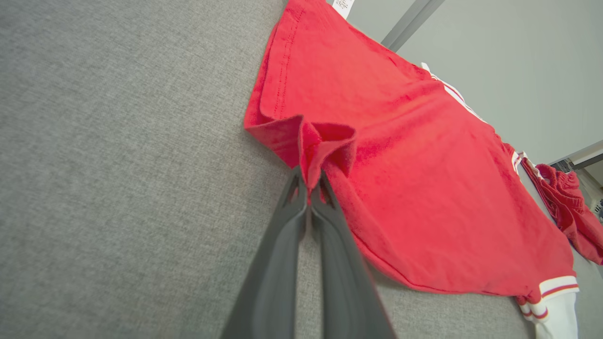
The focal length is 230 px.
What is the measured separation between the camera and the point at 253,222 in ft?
0.39

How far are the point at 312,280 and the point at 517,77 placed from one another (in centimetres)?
94.1

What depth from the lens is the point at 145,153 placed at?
10.9cm

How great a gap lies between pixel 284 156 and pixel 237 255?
0.06 meters

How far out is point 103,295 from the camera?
8.4 cm

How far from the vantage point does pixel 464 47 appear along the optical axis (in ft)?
2.11

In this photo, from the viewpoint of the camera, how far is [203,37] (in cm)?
15.8

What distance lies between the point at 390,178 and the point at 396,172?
0.037ft

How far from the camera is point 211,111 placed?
0.441 feet

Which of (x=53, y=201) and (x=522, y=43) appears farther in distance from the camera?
(x=522, y=43)

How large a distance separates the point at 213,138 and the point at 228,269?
0.07 meters

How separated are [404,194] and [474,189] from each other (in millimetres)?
113

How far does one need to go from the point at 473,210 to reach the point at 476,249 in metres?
0.04

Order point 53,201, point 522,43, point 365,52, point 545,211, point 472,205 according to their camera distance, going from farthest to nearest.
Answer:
point 522,43 > point 545,211 > point 365,52 > point 472,205 > point 53,201

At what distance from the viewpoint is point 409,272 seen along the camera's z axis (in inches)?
5.59

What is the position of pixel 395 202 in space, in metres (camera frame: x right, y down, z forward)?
(0.069, 0.030, 0.166)

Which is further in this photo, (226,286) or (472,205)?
(472,205)

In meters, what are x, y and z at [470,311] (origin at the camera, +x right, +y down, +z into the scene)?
(0.126, 0.112, 0.163)

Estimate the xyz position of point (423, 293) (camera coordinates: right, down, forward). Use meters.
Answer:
(0.083, 0.088, 0.151)

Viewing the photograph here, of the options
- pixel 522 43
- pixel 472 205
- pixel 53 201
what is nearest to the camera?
pixel 53 201

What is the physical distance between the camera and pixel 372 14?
598 millimetres

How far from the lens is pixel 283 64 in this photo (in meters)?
0.18

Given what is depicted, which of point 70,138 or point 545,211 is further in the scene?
point 545,211
